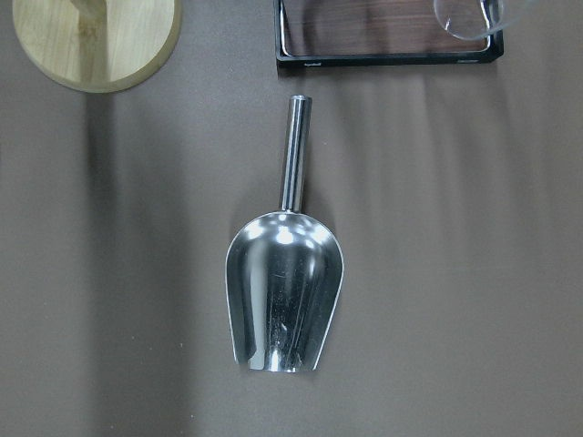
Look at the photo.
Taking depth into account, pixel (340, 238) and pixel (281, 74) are 0.162 meters apart.
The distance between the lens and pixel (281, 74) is 0.394 meters.
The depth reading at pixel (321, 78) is 0.395 meters.
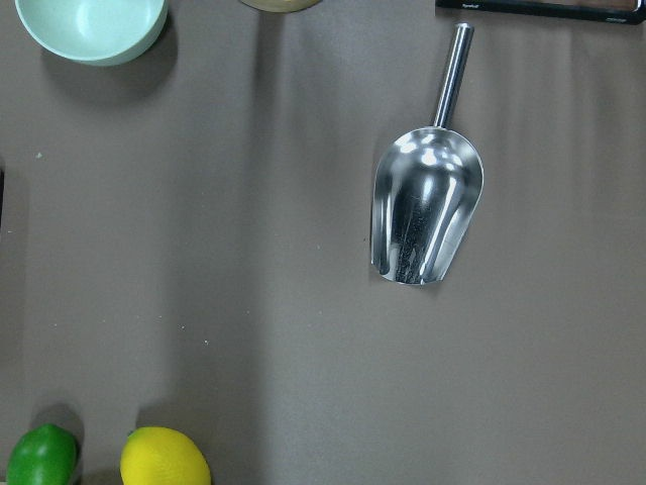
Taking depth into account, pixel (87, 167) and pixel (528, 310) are 0.455 meters apart.
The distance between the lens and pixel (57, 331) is 0.452 meters.
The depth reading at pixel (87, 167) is 0.459 meters.
